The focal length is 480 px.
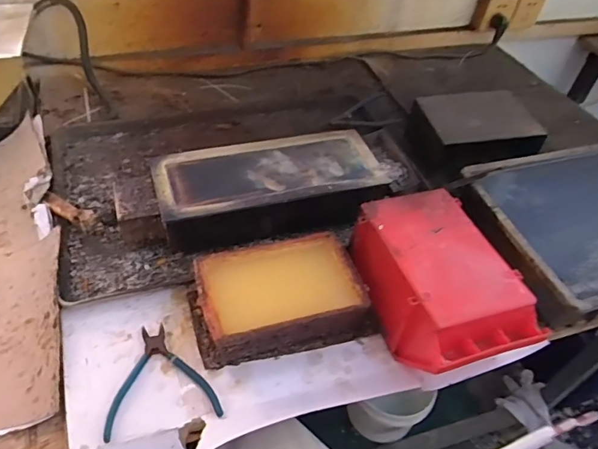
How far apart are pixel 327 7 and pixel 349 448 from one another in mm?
1147

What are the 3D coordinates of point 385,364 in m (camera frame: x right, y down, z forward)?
(0.110, 0.179, 0.606)

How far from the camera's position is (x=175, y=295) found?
64.8 cm

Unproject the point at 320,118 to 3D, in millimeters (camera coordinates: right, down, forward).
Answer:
(43, -213, 975)

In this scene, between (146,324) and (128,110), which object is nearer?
(146,324)

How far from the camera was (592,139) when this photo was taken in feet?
3.428

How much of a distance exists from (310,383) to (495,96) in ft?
2.210

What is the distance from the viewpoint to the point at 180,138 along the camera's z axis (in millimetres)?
910

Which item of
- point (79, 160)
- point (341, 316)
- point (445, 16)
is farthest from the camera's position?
point (445, 16)

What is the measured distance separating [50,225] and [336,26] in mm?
821

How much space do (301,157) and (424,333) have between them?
0.342 meters

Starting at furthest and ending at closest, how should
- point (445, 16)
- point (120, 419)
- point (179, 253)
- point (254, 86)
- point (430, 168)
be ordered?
point (445, 16) > point (254, 86) > point (430, 168) > point (179, 253) > point (120, 419)

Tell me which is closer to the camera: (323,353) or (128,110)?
(323,353)

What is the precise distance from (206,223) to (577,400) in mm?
1520

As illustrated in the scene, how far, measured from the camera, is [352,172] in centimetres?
74.1

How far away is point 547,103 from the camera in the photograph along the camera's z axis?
1.166 m

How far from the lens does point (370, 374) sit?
1.939 ft

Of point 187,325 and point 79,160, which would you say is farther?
point 79,160

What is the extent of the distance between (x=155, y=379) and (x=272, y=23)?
2.760ft

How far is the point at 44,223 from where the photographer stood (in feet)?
2.284

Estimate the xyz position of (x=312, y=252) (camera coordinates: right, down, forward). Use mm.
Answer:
(18, 38, 652)

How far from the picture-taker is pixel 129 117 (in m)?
0.969

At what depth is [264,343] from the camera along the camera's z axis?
569 mm
